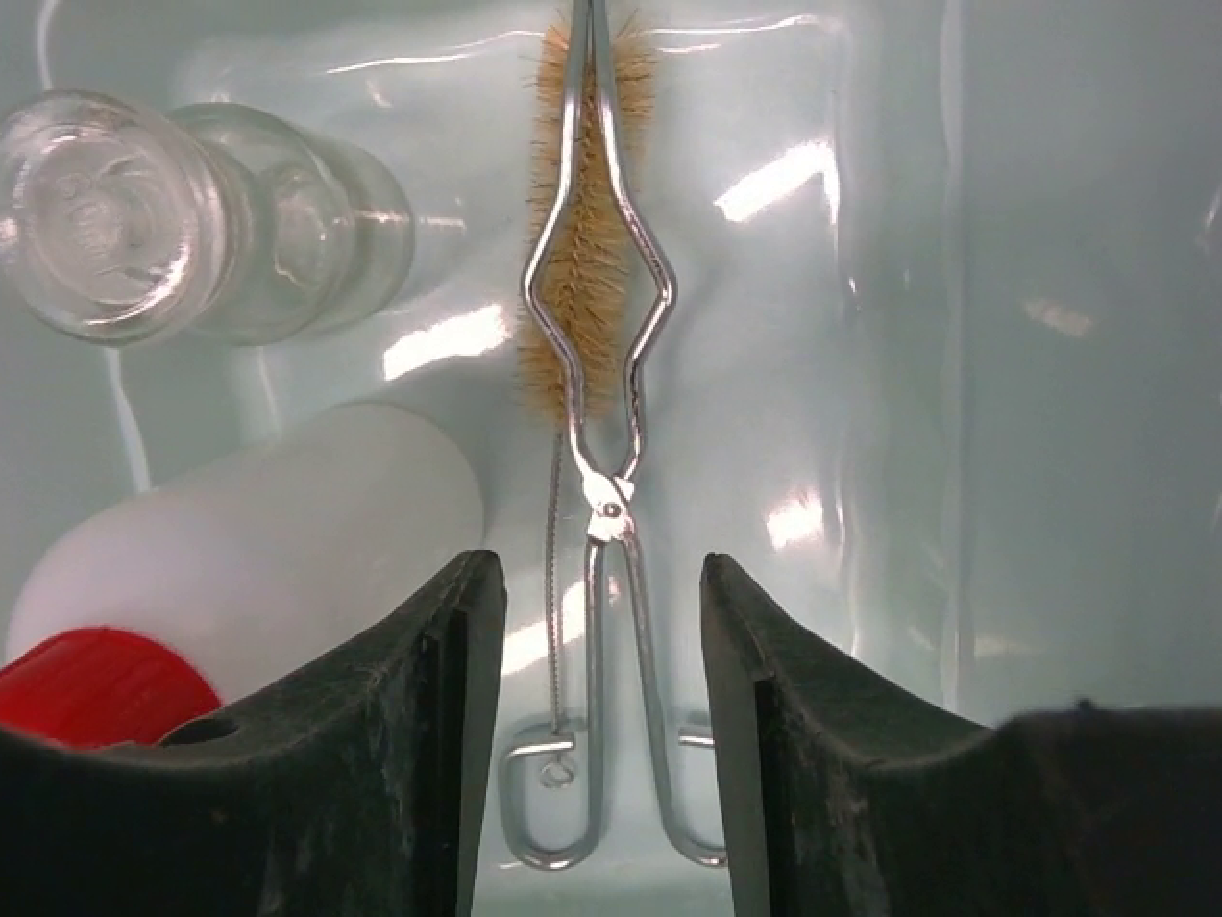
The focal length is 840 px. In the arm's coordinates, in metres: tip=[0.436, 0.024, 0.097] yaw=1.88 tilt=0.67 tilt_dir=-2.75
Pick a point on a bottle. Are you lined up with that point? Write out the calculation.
Bottle: at (196, 220)
Where the gripper would land if lowered straight down: (629, 483)
Error right in the image ≈ -0.061 m
Error up in the image ≈ 0.060 m
Image right, in the arm's axes = (cos(yaw), sin(yaw)) = (cos(1.88), sin(1.88)) = (-0.304, 0.953)
Image up, in the arm's axes = (-sin(yaw), cos(yaw)) = (-0.953, -0.304)
Move = error right × image right + error up × image up = -0.061 × (-0.304, 0.953) + 0.060 × (-0.953, -0.304) = (-0.039, -0.076) m
Goal = tip + move = (0.436, 0.024) + (-0.039, -0.076) = (0.397, -0.052) m
Length of the move = √((-0.039)² + (-0.076)²) = 0.085 m
Lined up (within 0.02 m)? 0.085 ≥ 0.02, so no
